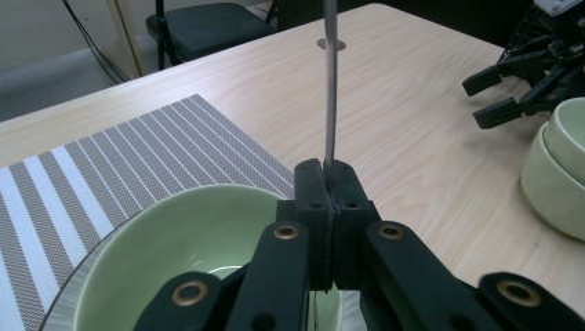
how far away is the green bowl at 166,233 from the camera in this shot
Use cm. 18 centimeters
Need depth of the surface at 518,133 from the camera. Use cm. 36 centimeters
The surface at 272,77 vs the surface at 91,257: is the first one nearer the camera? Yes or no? No
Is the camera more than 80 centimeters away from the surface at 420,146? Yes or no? No
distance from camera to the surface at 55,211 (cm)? 25 centimeters
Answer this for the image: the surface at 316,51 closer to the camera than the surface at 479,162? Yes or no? No
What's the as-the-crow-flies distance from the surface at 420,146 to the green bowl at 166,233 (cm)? 27 centimeters
